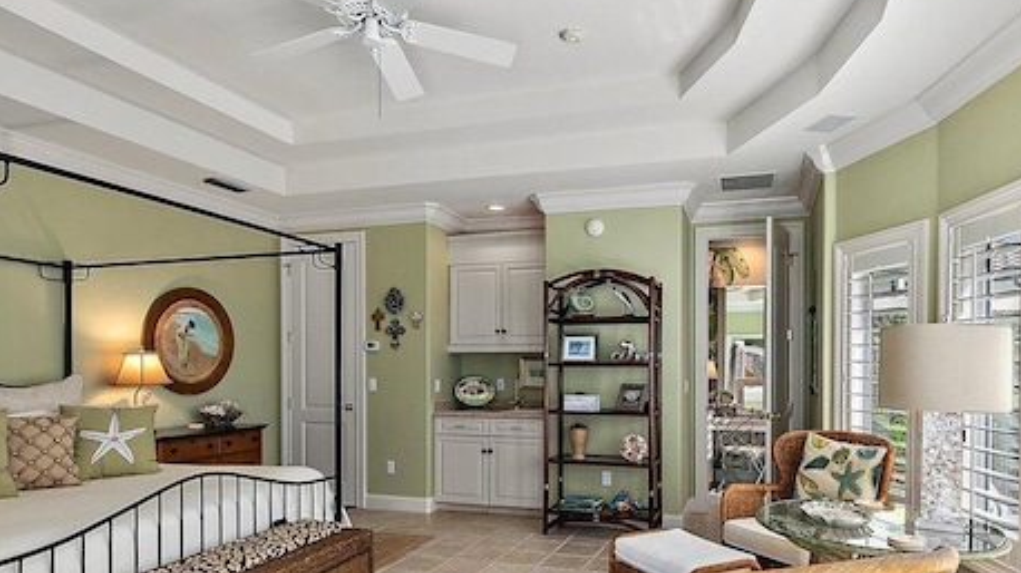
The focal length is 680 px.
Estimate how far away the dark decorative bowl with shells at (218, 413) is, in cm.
527.0
